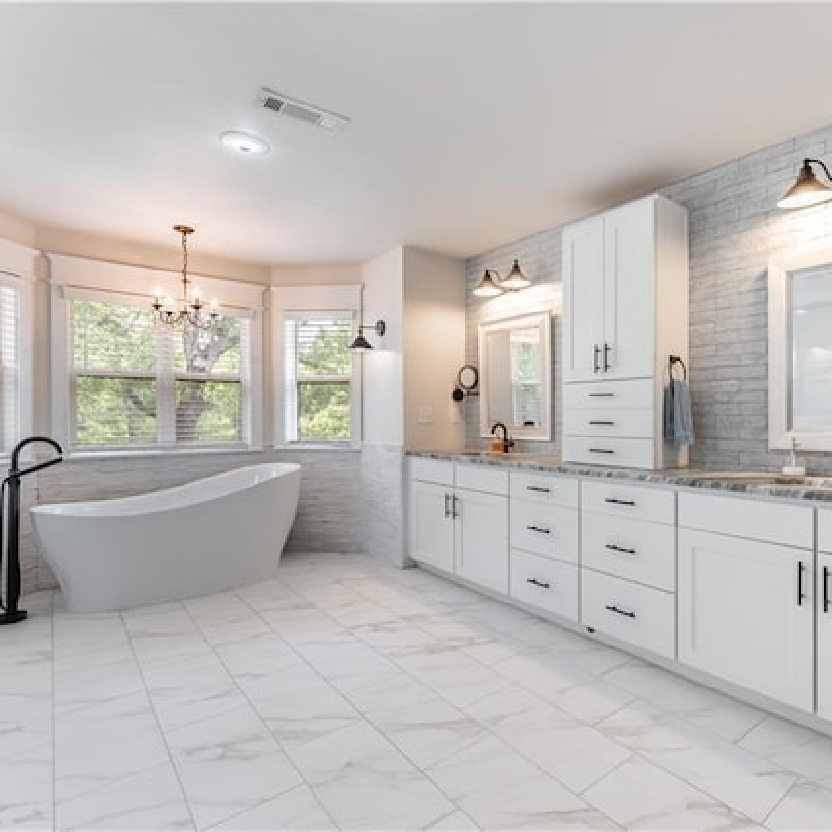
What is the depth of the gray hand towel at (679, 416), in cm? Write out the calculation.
Edges: (679, 379), (679, 447)
Actual span ≈ 35.8 cm
Span in the image = 447 - 379 = 68 px
Focal length ≈ 580 px
Distance from the camera = focal length · actual span / span in the image = 580 · 35.8 / 68 = 305.4 cm
